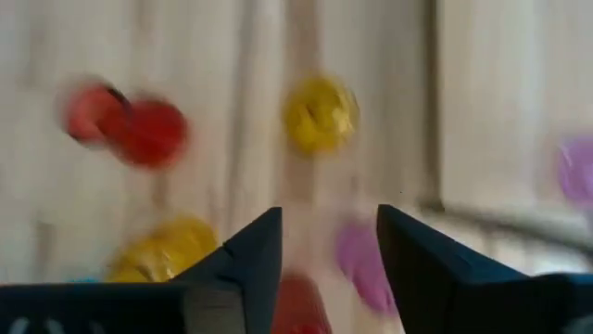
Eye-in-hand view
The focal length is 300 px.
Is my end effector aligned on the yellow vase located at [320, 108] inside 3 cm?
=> Yep.
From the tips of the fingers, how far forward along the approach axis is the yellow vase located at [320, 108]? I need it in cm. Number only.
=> 11.8
